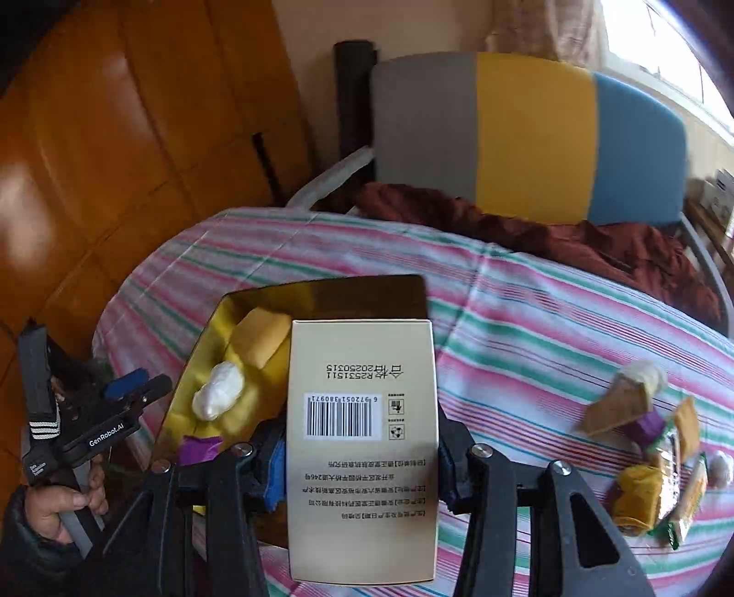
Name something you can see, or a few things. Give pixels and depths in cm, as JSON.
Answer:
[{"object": "beige barcode box", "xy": [363, 441], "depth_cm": 8.3}]

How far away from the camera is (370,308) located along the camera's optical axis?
1.163 feet

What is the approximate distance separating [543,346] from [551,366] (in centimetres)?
2.7

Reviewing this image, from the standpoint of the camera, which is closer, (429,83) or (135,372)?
(135,372)

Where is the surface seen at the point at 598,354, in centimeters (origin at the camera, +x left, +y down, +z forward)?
(-28.6, 4.1, 24.8)

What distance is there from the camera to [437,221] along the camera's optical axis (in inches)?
19.93

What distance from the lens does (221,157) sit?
33.70 inches

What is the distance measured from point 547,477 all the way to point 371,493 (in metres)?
0.06

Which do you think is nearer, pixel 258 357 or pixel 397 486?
pixel 397 486

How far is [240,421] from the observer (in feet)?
0.94

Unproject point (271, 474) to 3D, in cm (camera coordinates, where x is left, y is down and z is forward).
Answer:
(2.7, 4.6, 7.3)

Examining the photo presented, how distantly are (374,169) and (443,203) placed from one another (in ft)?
1.84

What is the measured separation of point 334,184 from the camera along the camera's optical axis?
2.532ft

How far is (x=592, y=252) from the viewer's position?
0.34 m

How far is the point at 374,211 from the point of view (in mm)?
532

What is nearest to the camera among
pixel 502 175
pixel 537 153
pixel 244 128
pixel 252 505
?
pixel 252 505

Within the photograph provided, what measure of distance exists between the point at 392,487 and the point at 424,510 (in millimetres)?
14

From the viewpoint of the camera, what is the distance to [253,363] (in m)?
0.33
